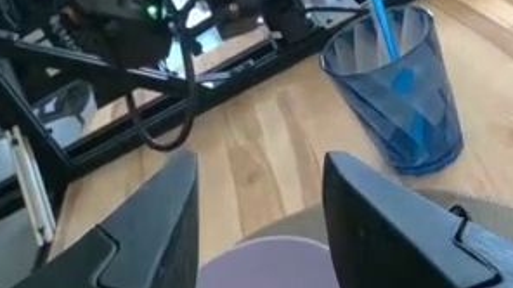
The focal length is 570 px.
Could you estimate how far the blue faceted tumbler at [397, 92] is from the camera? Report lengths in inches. 16.0in
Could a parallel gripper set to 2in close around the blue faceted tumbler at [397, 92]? no
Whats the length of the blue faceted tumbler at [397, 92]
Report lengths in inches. 5.0in
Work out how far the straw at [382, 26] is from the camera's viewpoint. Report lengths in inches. 16.7in
